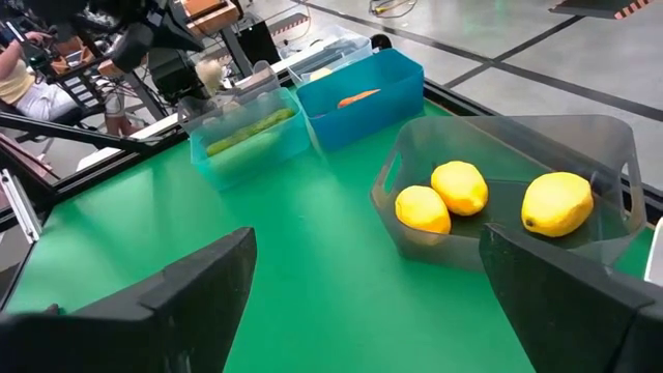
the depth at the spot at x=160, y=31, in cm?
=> About 48.4 cm
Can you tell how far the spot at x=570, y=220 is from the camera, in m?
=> About 0.287 m
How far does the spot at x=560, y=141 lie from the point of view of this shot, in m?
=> About 0.327 m
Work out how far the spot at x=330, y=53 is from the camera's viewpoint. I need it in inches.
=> About 31.5 in
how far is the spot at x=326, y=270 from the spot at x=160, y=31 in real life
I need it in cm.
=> About 41.4 cm
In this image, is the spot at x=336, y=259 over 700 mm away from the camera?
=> No
